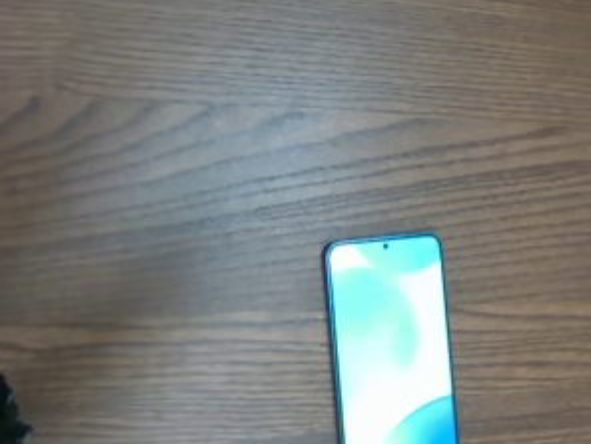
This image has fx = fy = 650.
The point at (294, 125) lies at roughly 39 centimetres from the camera.
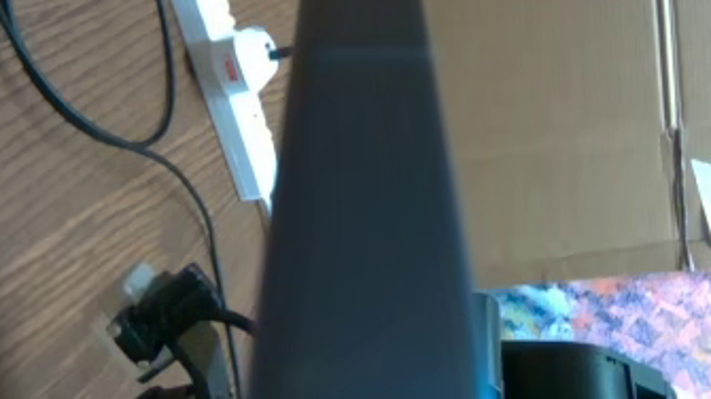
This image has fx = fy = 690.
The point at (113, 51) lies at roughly 49 centimetres from the camera.
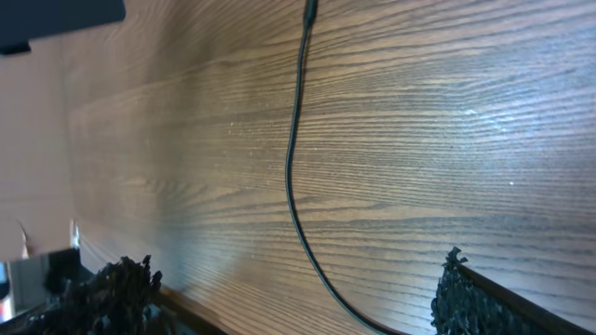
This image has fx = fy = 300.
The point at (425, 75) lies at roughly 22 centimetres from the camera.
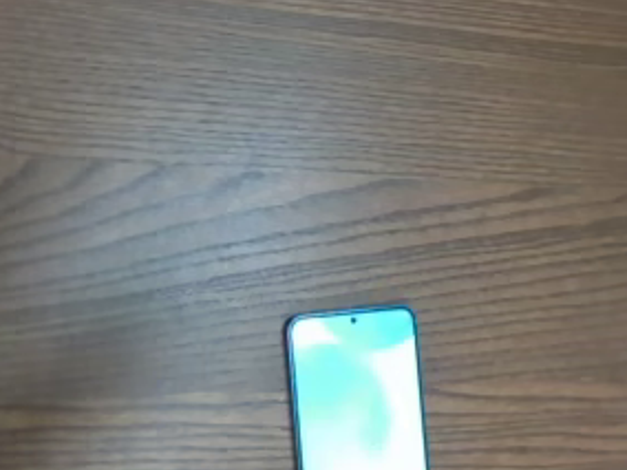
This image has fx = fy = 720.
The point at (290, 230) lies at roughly 40 centimetres from the camera.
